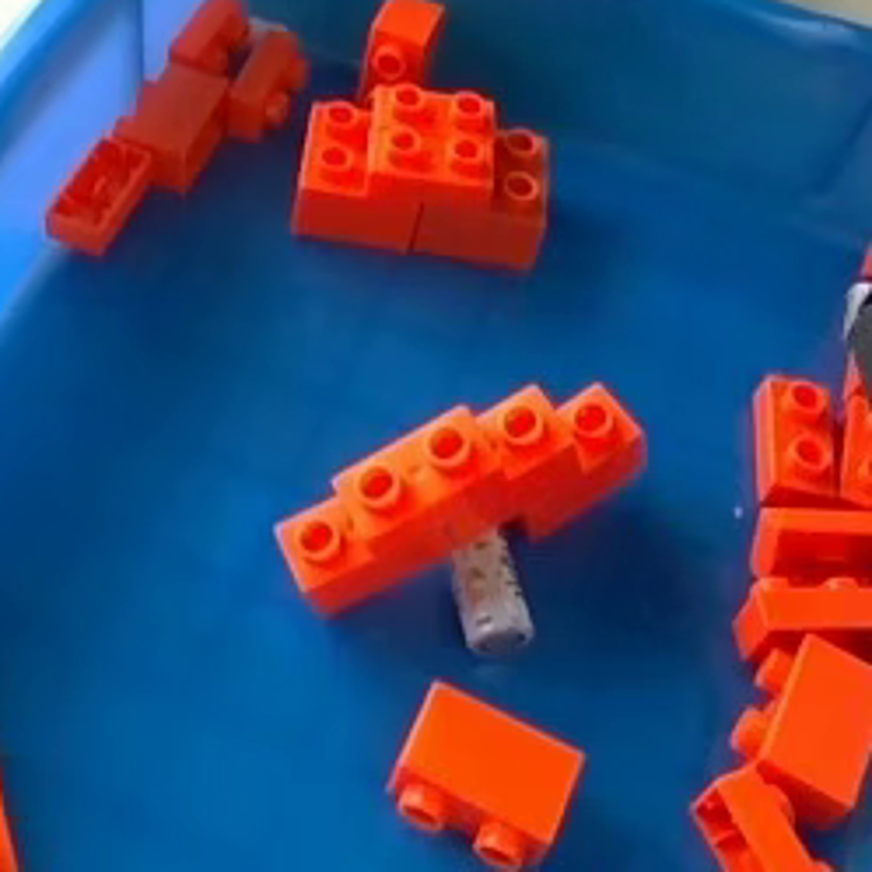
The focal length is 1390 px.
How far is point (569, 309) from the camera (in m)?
0.329
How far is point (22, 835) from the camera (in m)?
0.243
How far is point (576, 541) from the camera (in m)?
0.289
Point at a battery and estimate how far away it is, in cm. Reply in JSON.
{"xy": [488, 597], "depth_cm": 26.7}
